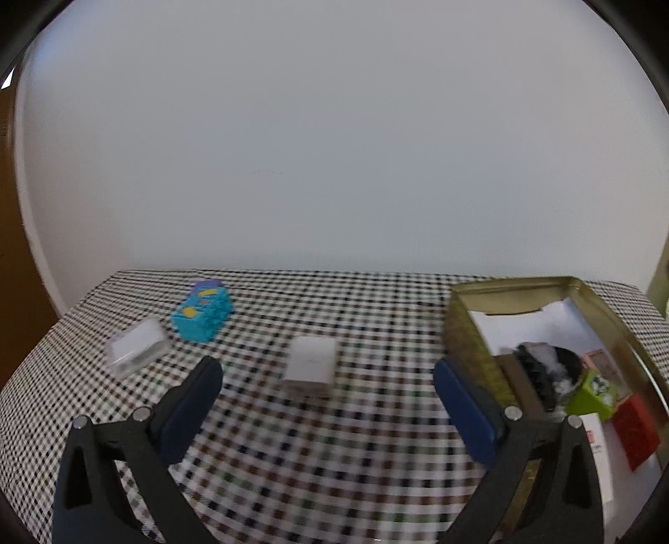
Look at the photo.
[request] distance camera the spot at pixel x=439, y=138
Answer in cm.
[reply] approx. 25.7 cm
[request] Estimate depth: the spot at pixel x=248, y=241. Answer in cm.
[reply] approx. 39.1 cm
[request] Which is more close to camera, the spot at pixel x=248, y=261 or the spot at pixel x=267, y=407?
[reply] the spot at pixel x=267, y=407
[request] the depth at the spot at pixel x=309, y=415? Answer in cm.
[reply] approx. 17.4 cm
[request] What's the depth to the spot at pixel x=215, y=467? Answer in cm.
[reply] approx. 13.2 cm
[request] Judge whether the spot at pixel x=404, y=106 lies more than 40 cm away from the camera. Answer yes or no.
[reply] no
